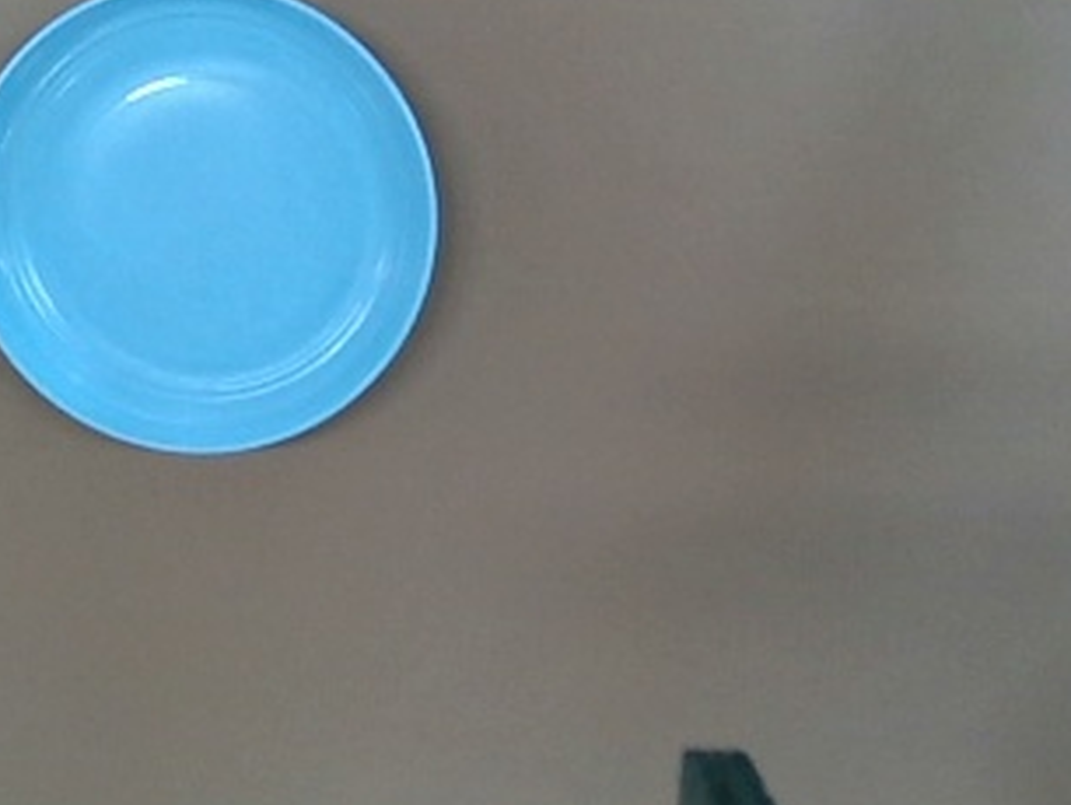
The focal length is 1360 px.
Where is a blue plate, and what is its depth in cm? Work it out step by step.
Location: (201, 187)
Opposite edges: (28, 45), (367, 384)
Span in the image = √((367 − 28)² + (384 − 45)²) = 479 px
Physical span ≈ 19.8 cm
Distance from the camera = focal length × physical span / span in the image = 1360 × 19.8 / 479 = 56.2 cm
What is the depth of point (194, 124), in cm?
57.2
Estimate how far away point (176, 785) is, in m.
0.63
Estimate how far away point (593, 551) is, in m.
0.61
